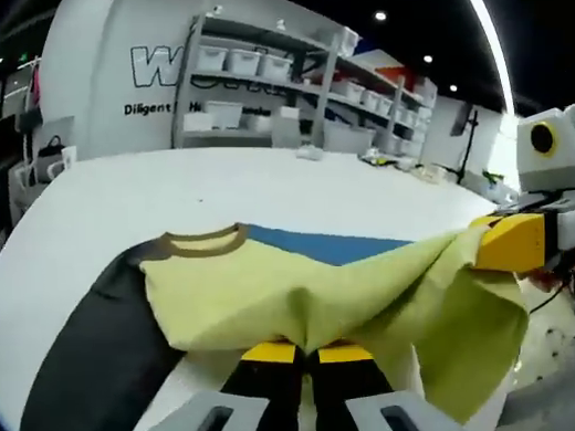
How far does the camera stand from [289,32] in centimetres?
182.0

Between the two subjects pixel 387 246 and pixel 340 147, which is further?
pixel 340 147

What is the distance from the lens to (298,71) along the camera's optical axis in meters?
2.699

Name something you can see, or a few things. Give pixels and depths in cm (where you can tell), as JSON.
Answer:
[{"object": "yellow-green cloth shirt", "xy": [317, 297]}, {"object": "white table", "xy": [118, 192], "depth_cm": 45.0}]

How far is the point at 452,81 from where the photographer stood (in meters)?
3.780

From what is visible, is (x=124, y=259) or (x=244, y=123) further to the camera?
(x=244, y=123)

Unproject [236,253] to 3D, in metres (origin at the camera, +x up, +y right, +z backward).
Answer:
(-0.052, -0.072, -0.321)

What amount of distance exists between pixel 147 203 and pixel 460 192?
1607 mm

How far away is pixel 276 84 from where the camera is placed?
2.032m

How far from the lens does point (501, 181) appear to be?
8.481ft

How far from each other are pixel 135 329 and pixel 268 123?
93.29 inches

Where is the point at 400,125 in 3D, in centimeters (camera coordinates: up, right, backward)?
(176.5, 211.1, -388.4)

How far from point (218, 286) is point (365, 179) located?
2.544ft

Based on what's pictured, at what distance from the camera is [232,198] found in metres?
0.502

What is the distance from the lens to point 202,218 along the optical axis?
403mm

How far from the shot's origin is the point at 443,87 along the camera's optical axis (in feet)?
13.577

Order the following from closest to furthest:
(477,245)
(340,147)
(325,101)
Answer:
1. (477,245)
2. (340,147)
3. (325,101)

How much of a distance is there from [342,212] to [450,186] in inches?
52.00
